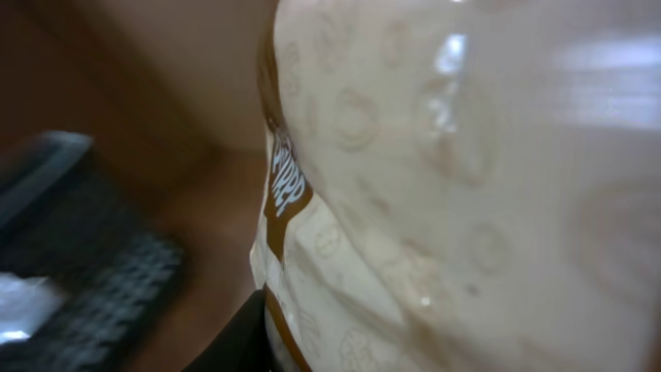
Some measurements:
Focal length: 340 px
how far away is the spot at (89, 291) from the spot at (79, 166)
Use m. 0.180 m.
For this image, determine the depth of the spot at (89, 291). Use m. 0.476 m.
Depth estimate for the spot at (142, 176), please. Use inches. 33.1 in.
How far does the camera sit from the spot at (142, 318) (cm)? 53.9 cm.
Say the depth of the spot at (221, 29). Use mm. 523 mm.
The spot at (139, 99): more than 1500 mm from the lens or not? Nope.
